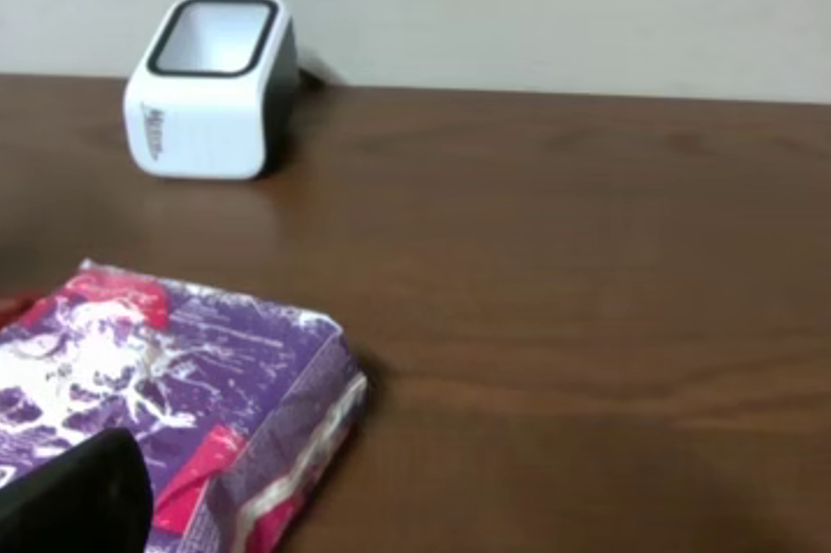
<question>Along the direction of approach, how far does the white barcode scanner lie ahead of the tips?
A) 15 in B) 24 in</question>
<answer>A</answer>
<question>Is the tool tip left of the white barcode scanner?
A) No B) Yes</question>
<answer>A</answer>
